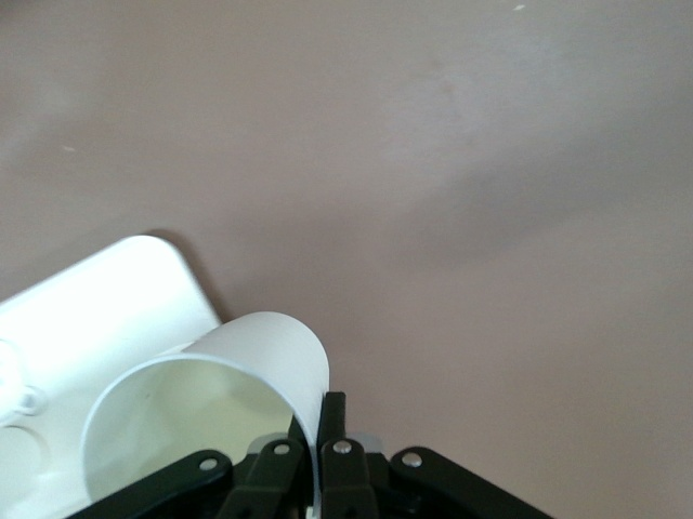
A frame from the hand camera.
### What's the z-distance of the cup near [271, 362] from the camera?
about 13.4 centimetres

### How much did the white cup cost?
The photo doesn't show a price, so I can't tell what it cost.

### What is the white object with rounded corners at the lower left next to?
A white cup.

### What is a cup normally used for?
A cup is normally used for holding drinks.

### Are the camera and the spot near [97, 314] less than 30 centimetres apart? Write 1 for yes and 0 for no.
0

